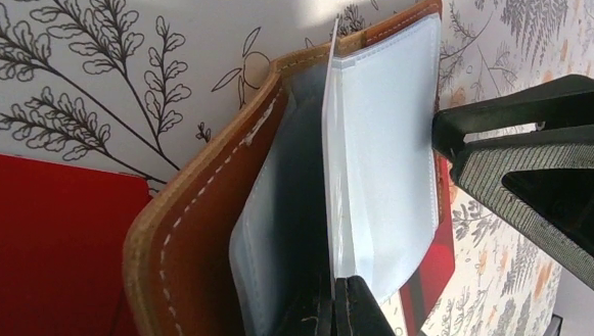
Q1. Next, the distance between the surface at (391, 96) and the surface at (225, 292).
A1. About 3.2 inches apart.

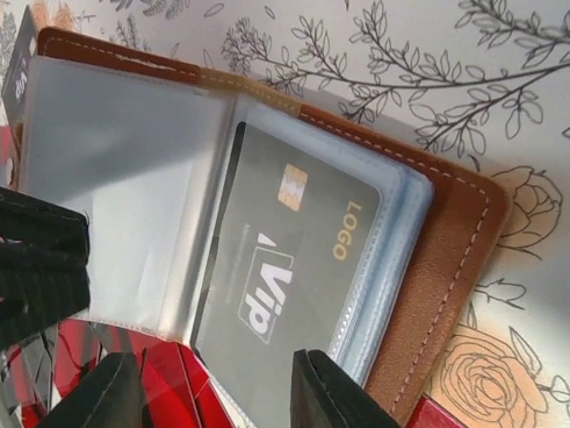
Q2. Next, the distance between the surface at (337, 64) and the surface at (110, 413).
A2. About 4.0 inches apart.

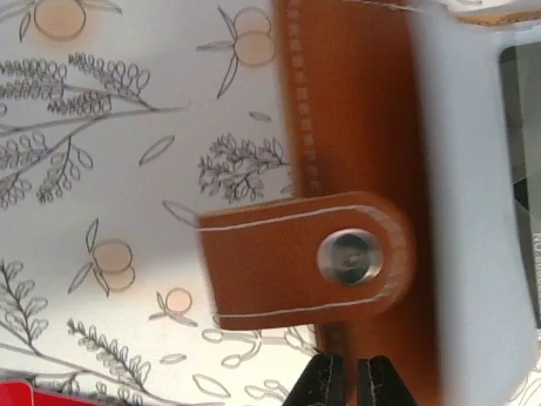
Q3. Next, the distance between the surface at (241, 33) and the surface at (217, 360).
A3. About 3.5 inches apart.

